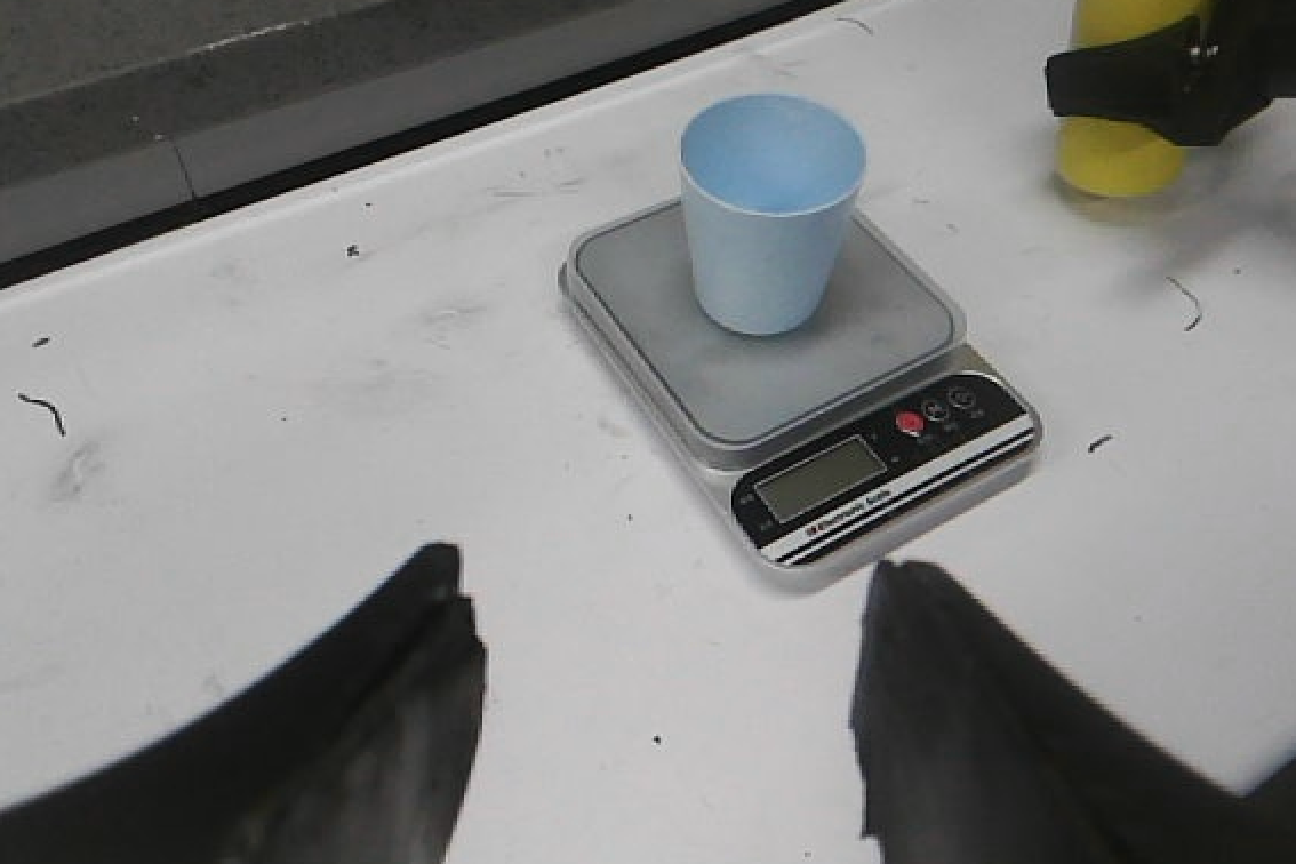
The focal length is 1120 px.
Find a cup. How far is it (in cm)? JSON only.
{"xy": [771, 165], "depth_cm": 48.4}
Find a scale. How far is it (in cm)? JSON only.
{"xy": [842, 433], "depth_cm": 47.7}
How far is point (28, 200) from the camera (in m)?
0.53
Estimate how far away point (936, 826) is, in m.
0.10
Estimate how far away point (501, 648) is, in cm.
43.3
